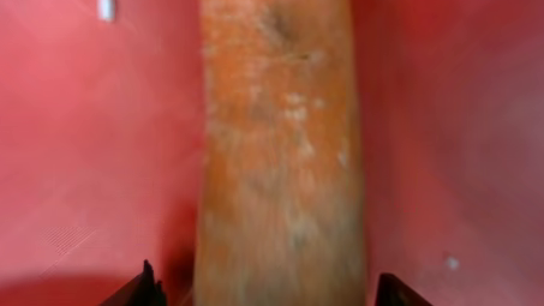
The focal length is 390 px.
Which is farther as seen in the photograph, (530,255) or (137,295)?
(530,255)

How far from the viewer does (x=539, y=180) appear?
9.4 centimetres

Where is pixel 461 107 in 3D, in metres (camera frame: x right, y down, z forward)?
(0.043, -0.010, 0.088)

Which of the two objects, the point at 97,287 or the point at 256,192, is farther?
the point at 97,287

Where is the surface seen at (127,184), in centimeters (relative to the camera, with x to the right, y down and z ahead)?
(-3.5, 0.7, 9.3)

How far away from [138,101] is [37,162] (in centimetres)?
2.9

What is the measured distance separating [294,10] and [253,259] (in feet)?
0.140

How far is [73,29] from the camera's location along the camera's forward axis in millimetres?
82

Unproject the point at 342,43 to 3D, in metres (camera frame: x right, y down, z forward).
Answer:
(0.012, -0.019, 0.068)

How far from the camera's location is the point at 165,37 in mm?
83

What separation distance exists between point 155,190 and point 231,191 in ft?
0.110

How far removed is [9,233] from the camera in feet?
0.317

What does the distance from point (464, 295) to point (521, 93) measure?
5.5 centimetres

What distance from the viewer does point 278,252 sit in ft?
0.216

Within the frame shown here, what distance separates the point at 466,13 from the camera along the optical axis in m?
0.082

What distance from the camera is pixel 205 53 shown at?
0.070 metres

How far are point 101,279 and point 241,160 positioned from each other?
61mm

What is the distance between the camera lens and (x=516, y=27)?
82mm

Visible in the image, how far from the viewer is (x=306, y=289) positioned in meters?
0.067

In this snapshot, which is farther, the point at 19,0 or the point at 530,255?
the point at 530,255

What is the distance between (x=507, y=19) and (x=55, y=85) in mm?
98
